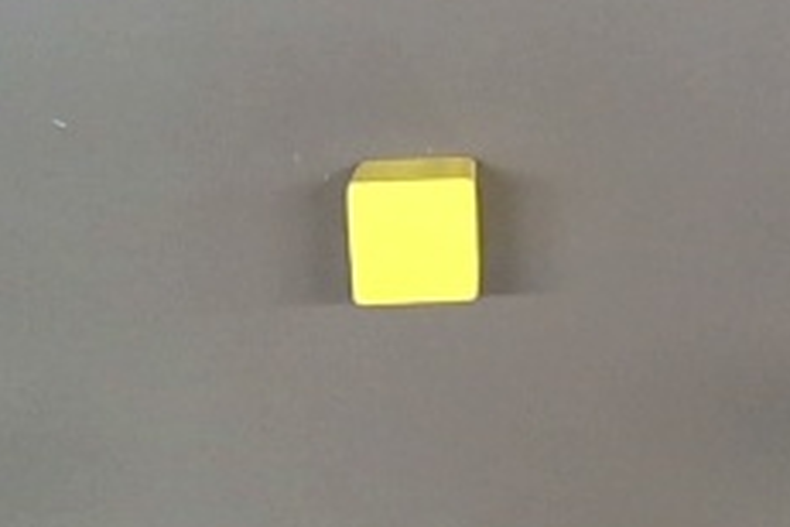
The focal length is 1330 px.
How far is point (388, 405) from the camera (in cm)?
58.2
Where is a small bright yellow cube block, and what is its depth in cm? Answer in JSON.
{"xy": [408, 210], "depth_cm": 51.2}
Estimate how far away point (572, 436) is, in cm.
58.5
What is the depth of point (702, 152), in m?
0.560
